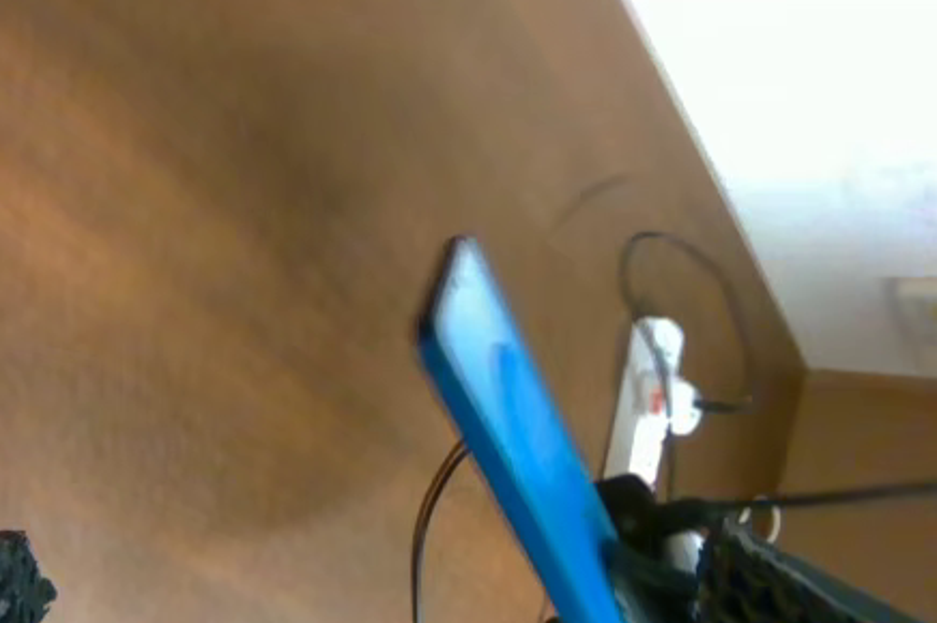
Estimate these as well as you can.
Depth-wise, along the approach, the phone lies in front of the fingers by 91 mm.
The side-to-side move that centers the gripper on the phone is 52 mm right.
